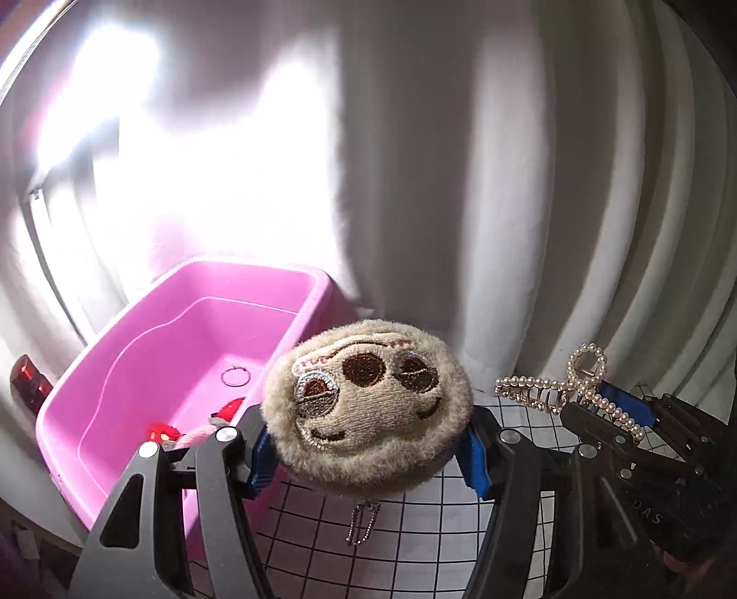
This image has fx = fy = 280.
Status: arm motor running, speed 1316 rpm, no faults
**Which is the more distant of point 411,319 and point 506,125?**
Point 411,319

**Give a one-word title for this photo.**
Gripping

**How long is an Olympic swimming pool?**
An Olympic swimming pool is 50 metres long.

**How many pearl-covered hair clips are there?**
just one

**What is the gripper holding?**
a fuzzy plush animal face

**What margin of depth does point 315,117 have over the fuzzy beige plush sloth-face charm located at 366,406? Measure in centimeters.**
10.6 centimetres

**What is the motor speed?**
1316 rpm

